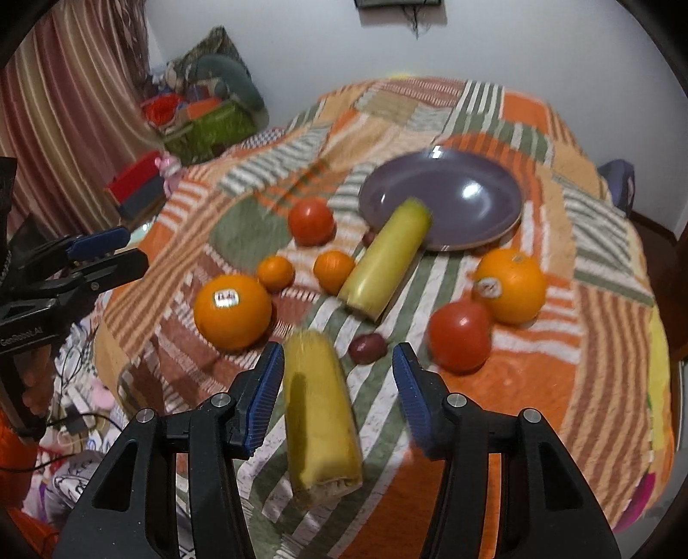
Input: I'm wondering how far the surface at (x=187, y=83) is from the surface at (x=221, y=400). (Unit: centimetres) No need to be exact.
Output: roughly 187 centimetres
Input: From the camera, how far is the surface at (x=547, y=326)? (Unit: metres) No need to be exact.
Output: Somewhere near 0.16 metres.
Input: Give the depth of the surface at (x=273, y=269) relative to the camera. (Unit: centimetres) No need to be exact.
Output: Roughly 23 centimetres from the viewpoint.
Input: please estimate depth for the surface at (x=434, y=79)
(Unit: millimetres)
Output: 496 millimetres from the camera.
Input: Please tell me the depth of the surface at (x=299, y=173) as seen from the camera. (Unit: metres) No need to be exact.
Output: Its depth is about 0.37 metres.
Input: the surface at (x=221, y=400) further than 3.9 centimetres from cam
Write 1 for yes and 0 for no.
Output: 1
